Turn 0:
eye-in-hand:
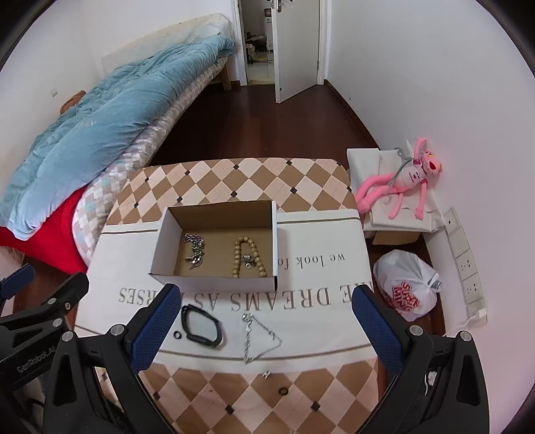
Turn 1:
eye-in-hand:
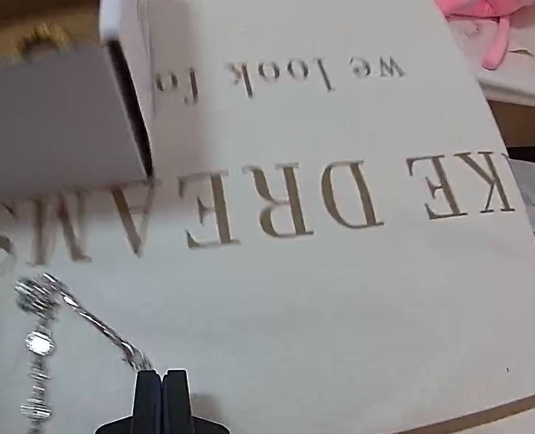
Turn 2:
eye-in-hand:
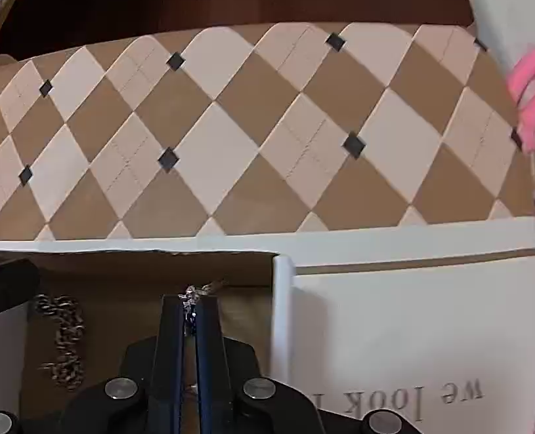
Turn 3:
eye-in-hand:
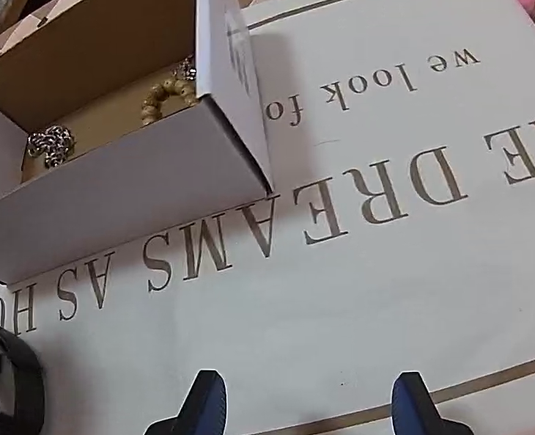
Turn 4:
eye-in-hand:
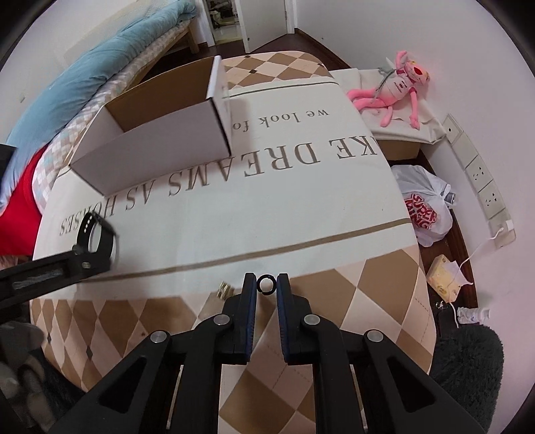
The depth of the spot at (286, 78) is 252 mm.
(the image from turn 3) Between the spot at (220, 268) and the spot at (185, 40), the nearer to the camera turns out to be the spot at (220, 268).
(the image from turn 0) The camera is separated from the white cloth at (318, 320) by 272 mm.
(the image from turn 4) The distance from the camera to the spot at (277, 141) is 196 mm.
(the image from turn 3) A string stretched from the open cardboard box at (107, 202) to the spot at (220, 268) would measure 58 mm.
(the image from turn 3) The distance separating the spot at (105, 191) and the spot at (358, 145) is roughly 113 mm.
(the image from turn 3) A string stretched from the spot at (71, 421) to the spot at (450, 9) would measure 298 mm.
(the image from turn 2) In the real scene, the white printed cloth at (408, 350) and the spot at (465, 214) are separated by 87 mm, point to point.
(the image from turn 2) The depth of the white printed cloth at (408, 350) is 207 mm.
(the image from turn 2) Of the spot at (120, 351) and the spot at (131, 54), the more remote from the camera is the spot at (131, 54).
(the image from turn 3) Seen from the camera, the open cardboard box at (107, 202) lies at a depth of 189 mm.
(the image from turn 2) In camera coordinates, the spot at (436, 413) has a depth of 194 mm.
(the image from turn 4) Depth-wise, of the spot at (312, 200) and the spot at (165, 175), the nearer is the spot at (312, 200).
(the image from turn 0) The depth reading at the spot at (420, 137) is 639 mm.
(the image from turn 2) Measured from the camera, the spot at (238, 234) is 239 mm away.
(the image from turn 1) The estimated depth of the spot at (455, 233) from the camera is 168 mm.
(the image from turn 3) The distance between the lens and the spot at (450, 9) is 223 mm.
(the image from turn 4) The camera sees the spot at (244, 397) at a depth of 112 mm.
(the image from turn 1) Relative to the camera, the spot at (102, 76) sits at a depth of 112 mm.
